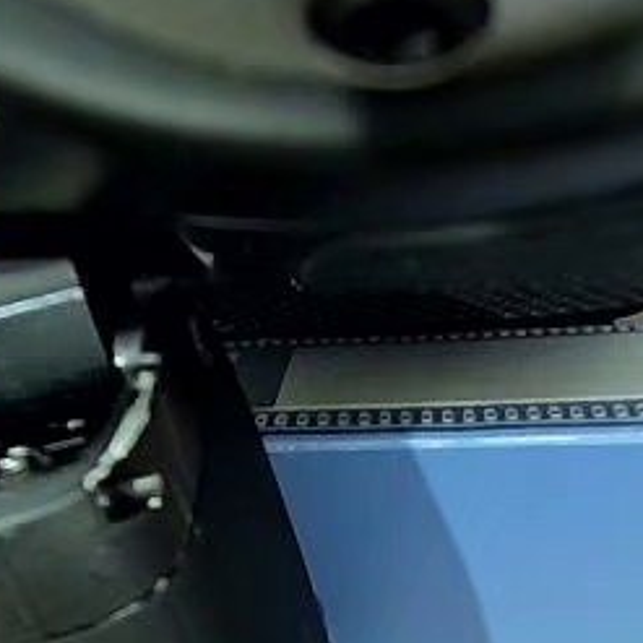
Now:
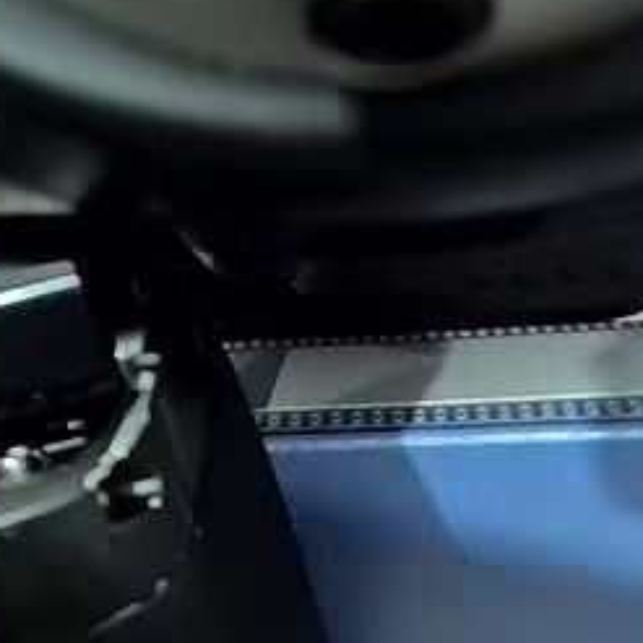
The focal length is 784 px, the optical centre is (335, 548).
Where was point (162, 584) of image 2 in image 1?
on the gripper
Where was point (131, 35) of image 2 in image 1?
on the gripper
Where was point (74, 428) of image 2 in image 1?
on the gripper
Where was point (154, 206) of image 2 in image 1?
on the gripper
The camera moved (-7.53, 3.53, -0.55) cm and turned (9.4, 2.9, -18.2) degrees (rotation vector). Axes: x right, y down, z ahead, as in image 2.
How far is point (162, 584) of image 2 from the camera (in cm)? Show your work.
Same point in image 1: it moves with the camera, so can't triangulate
Estimated depth ≈ 5.7 cm
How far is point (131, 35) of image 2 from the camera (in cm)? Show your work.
Same point in image 1: it moves with the camera, so can't triangulate
Estimated depth ≈ 4.5 cm
